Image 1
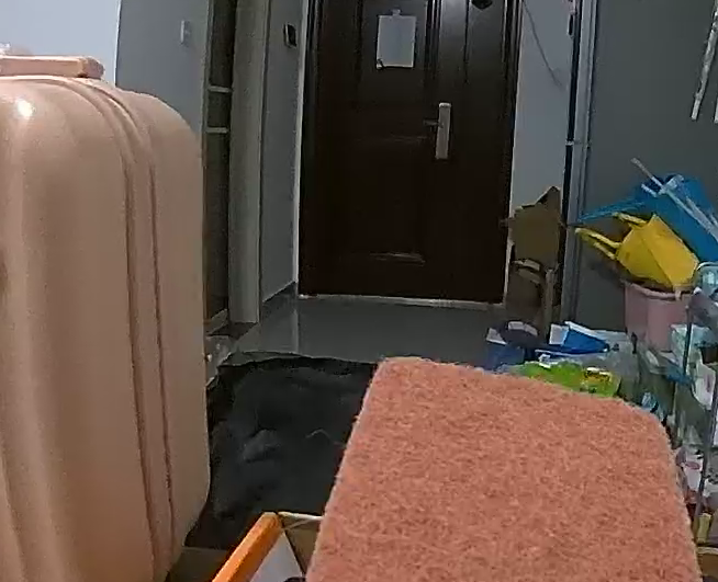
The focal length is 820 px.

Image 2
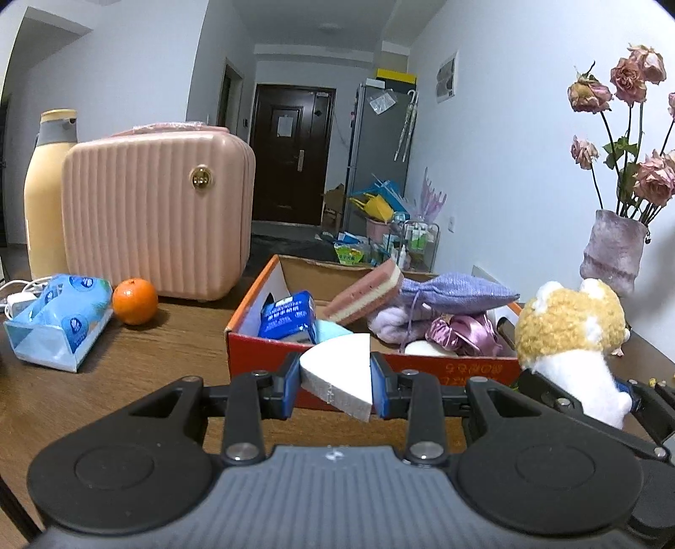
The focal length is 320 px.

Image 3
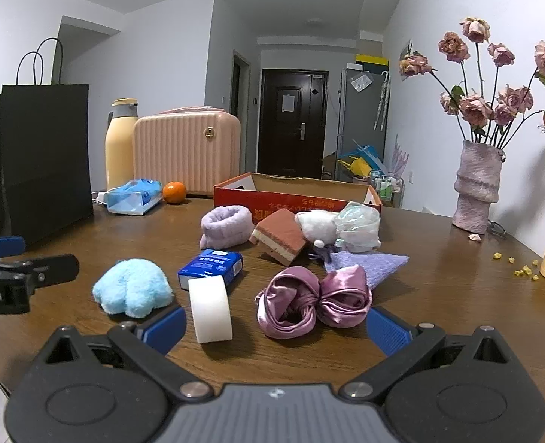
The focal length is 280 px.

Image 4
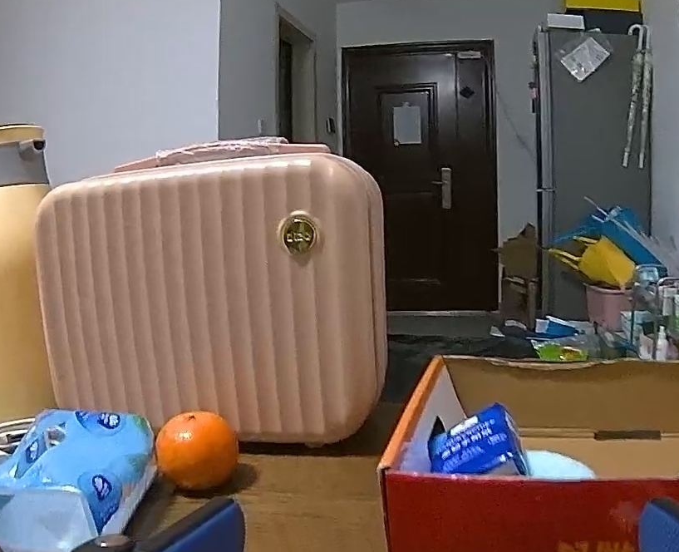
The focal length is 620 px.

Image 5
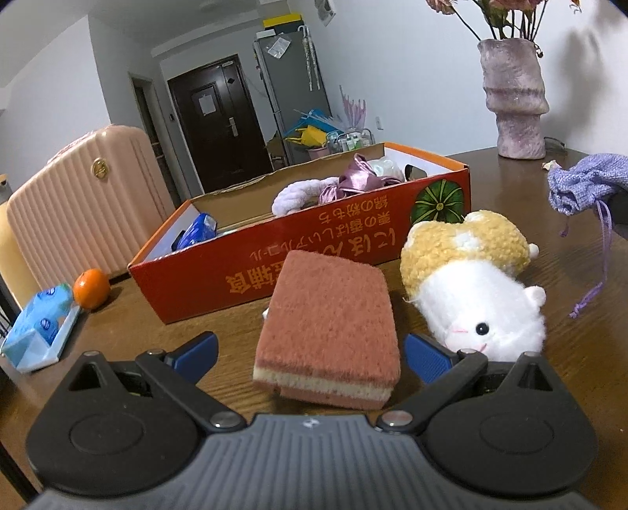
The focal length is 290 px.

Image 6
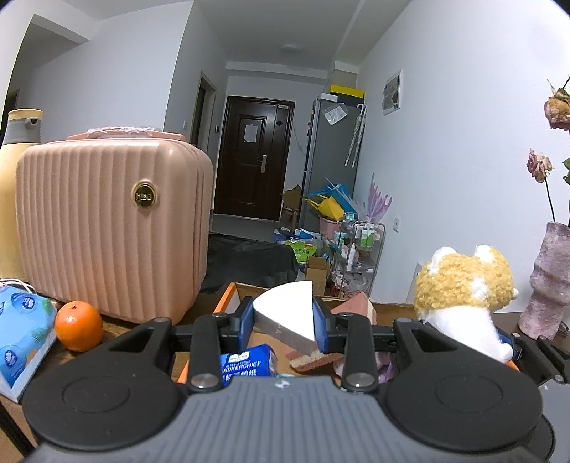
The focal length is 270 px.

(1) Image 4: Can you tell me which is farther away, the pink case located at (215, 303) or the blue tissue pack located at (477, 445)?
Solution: the pink case
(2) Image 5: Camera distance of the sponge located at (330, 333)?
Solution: 14.2 centimetres
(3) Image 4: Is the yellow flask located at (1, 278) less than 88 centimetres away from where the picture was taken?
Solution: yes
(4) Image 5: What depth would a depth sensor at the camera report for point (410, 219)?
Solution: 24.4 centimetres
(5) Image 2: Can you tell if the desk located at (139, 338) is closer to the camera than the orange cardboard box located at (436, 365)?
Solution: no
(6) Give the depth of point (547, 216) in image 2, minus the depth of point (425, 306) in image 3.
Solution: 62.2 centimetres
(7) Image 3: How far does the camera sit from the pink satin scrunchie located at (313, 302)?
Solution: 25.8 centimetres
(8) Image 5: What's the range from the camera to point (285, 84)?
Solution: 249.9 centimetres
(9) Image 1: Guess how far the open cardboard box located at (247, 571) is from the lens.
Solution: 27.7 centimetres
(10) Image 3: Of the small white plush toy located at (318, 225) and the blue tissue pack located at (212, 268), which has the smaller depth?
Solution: the blue tissue pack
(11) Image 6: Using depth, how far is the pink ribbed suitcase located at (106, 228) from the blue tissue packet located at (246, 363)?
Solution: 21.2 centimetres
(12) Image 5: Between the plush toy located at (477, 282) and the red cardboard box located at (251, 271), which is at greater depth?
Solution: the red cardboard box
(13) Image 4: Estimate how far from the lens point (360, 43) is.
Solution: 467.9 centimetres
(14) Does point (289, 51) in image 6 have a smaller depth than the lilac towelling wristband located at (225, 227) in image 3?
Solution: no
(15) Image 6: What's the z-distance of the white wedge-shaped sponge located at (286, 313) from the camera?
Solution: 13.0 centimetres
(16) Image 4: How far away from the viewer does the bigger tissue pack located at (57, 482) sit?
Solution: 33.2 centimetres
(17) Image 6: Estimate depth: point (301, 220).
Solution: 295.5 centimetres
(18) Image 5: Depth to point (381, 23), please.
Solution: 105.8 centimetres
